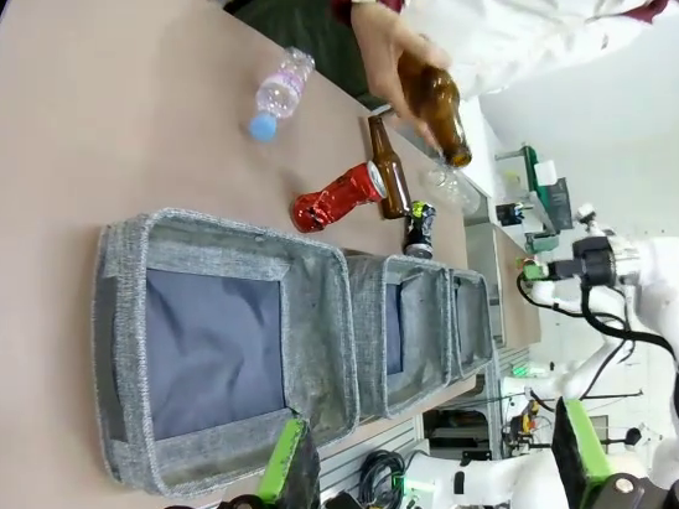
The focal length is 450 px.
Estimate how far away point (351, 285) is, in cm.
57.8
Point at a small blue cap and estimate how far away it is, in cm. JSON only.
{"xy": [264, 123], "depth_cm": 50.1}
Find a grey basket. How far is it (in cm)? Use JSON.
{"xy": [174, 245], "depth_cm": 40.0}
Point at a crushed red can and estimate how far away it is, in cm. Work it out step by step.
Location: (314, 209)
Edges: (329, 183), (344, 214)
Span in pixels = √((344 - 329)² + (214 - 183)²) = 34 px
Actual span ≈ 4.5 cm
Depth = focal length × actual span / span in pixels = 450 × 4.5 / 34 = 59.6 cm
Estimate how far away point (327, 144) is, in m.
0.684
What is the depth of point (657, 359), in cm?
277.6
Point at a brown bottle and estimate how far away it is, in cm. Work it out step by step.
Location: (399, 209)
Edges: (378, 116), (399, 217)
Span in pixels = √((399 - 378)² + (217 - 116)²) = 103 px
Actual span ≈ 19.2 cm
Depth = focal length × actual span / span in pixels = 450 × 19.2 / 103 = 83.9 cm
